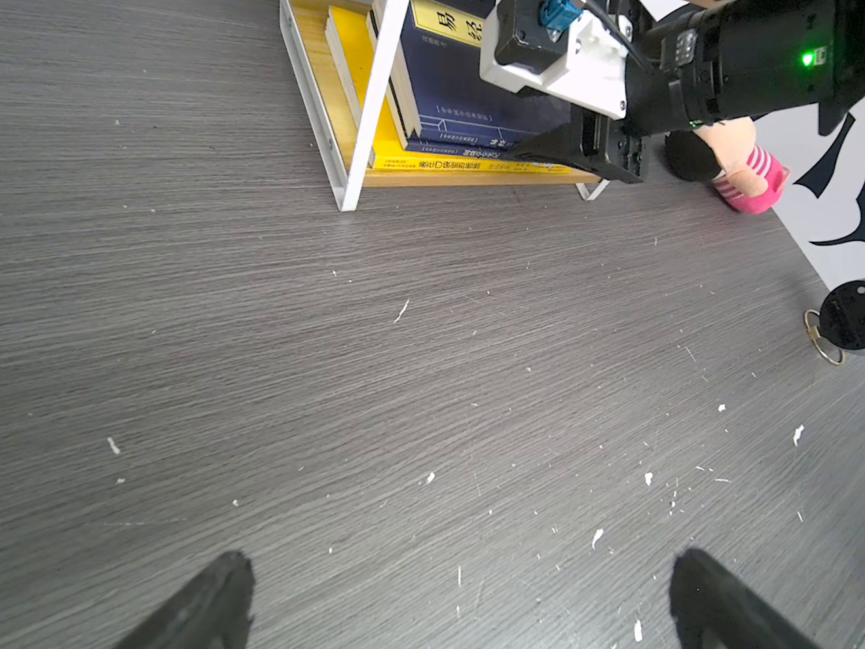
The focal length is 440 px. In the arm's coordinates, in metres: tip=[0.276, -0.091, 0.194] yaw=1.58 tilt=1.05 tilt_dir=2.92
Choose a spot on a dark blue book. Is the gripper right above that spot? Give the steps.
Dark blue book: at (454, 108)
Spot straight below the gripper: (330, 600)
Gap right in the picture ≈ 0.040 m
Gap up in the picture ≈ 0.307 m
Picture right, in the arm's axes = (cos(yaw), sin(yaw)) = (cos(1.58), sin(1.58)) = (-0.009, 1.000)
Picture up, in the arm's axes = (-sin(yaw), cos(yaw)) = (-1.000, -0.009)
Move = gap right × picture right + gap up × picture up = 0.040 × (-0.009, 1.000) + 0.307 × (-1.000, -0.009) = (-0.307, 0.037) m
New position = tip + move = (0.276, -0.091) + (-0.307, 0.037) = (-0.031, -0.054) m
Distance to move = √((-0.307)² + 0.037²) = 0.309 m
Lined up (within 0.02 m)? 0.309 ≥ 0.02, so no
